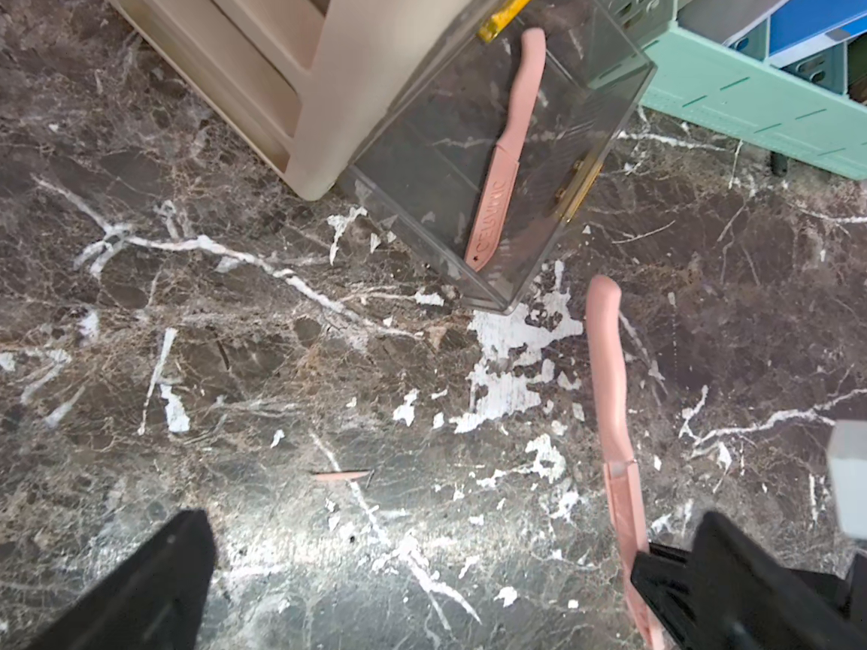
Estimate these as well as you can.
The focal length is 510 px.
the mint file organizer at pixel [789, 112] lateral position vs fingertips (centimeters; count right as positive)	26
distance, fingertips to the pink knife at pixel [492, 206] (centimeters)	27
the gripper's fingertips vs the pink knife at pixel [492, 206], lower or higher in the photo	lower
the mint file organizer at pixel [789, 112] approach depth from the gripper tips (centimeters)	33
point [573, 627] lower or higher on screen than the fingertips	lower
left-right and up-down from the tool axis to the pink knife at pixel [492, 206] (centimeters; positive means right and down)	[3, 4]
